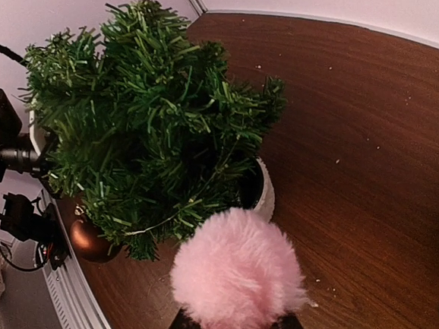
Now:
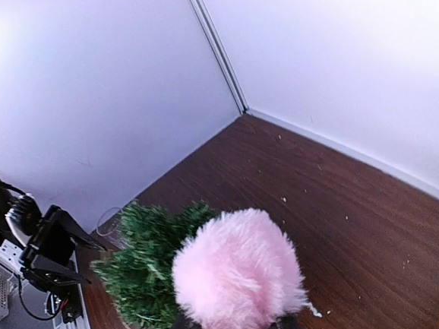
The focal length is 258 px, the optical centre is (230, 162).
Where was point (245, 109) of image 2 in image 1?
[204, 11]
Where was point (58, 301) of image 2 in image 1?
[45, 250]
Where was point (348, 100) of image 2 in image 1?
out of view
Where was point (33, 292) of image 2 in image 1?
[22, 250]
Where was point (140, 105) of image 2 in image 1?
[94, 22]
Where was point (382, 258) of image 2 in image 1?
[380, 98]
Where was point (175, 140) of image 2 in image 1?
hidden
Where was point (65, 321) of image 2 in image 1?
[54, 267]
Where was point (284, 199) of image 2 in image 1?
[259, 66]
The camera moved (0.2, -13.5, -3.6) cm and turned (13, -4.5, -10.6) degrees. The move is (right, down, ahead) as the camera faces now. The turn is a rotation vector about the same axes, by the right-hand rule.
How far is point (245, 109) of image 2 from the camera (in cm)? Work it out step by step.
Same point in image 1: (204, 11)
Lens distortion: too large to triangulate
Depth: about 88.0 cm
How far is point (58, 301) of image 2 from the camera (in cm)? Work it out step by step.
Same point in image 1: (45, 250)
Lens distortion: too large to triangulate
Depth: about 51.9 cm
